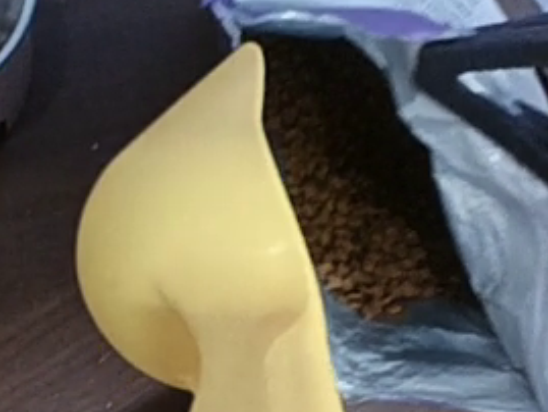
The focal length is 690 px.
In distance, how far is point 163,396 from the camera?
33.1cm

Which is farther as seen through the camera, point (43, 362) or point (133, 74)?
point (133, 74)

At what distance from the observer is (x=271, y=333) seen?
0.11 metres

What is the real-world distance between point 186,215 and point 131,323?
0.079 feet

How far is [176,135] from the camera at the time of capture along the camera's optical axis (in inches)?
5.27

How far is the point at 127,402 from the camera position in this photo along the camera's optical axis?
0.32m

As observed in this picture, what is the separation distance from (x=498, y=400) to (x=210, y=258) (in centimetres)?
19.0

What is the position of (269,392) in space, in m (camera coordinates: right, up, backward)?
(-0.001, -0.027, -0.097)

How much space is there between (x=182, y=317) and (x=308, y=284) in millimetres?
23

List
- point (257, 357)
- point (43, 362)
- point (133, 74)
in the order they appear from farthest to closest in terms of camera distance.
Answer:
point (133, 74), point (43, 362), point (257, 357)

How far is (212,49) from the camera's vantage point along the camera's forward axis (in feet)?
1.42

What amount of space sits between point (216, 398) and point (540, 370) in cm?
19.2

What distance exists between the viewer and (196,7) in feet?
1.45

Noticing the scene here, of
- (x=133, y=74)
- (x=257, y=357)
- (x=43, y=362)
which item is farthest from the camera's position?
(x=133, y=74)

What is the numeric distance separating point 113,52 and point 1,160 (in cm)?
10.2

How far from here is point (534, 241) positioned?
0.25 meters

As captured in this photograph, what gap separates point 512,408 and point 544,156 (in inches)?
4.31

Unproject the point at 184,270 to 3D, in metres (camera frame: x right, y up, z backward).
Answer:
(-0.015, -0.011, -0.118)

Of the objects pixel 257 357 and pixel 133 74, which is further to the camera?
pixel 133 74

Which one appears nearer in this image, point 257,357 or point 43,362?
point 257,357

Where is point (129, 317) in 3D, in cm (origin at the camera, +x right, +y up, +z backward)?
(-2.7, -2.1, -12.6)

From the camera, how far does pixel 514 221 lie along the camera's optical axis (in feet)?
0.82

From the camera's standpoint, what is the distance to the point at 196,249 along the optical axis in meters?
0.12
